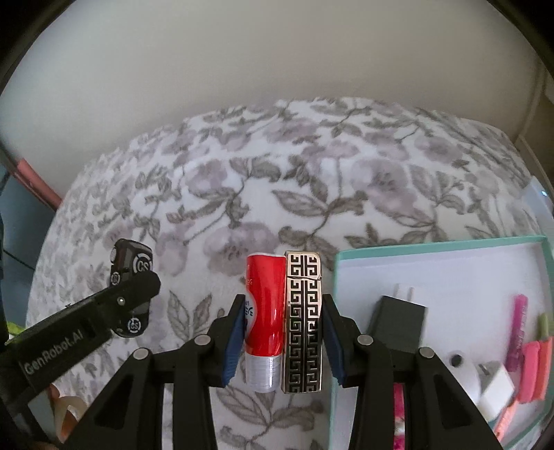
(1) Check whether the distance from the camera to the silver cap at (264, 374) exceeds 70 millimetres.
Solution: Yes
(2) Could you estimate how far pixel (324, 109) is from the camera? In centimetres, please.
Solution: 27.9 centimetres
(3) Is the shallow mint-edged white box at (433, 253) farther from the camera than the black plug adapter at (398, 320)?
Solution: Yes
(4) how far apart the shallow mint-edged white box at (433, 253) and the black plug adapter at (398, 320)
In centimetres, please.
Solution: 6.9 centimetres
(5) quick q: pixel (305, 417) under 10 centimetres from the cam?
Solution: No
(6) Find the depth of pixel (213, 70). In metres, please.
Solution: 0.295 metres
